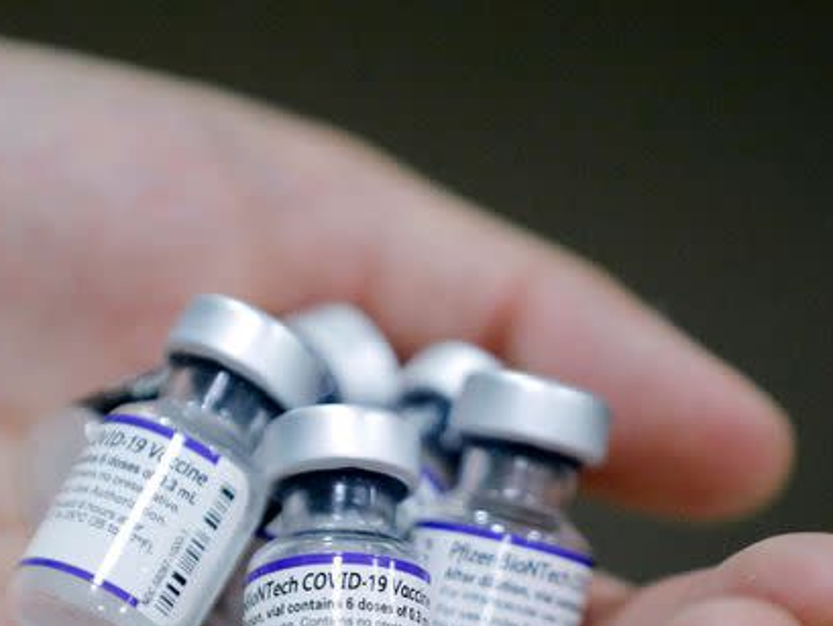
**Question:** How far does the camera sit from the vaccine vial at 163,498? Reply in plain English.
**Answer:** In this image, the depth of the vaccine vial at 163,498 is roughly 17.9 centimetres.

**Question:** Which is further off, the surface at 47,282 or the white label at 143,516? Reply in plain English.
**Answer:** Looking at the surface at 47,282 and the white label at 143,516, the one further back is the surface at 47,282.

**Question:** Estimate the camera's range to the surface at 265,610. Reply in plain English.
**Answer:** The camera is separated from the surface at 265,610 by 17.4 centimetres.

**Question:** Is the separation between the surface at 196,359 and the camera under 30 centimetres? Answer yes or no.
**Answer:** Yes

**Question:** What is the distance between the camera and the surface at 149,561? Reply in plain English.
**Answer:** The z-distance from the camera to the surface at 149,561 is 17.8 centimetres.

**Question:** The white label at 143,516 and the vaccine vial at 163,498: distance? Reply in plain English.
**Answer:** The straight-line distance between the white label at 143,516 and the vaccine vial at 163,498 is 0.2 centimetres.

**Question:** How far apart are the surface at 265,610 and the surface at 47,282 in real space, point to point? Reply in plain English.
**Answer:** The distance from the surface at 265,610 to the surface at 47,282 is 7.6 centimetres.

